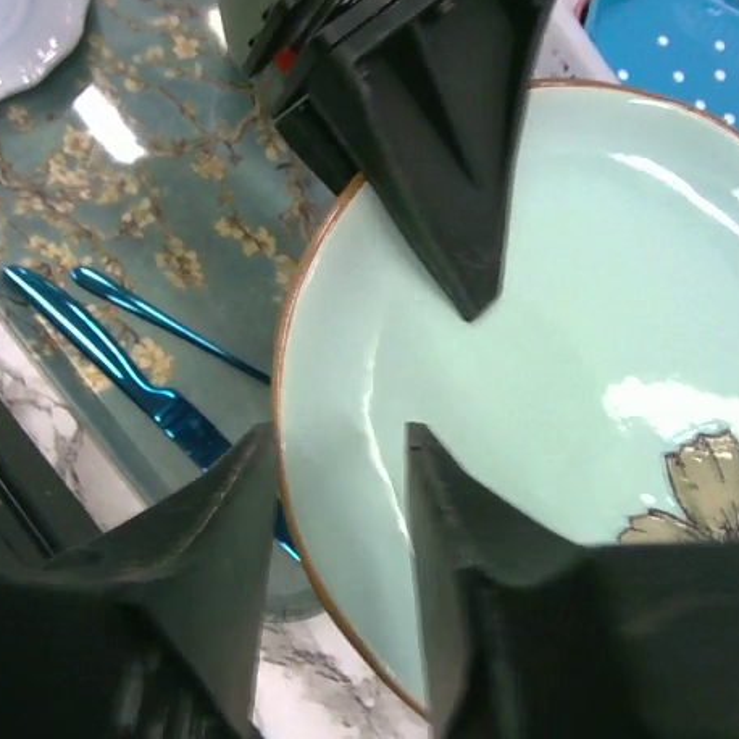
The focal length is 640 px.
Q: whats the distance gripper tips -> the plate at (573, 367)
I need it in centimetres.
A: About 8 centimetres.
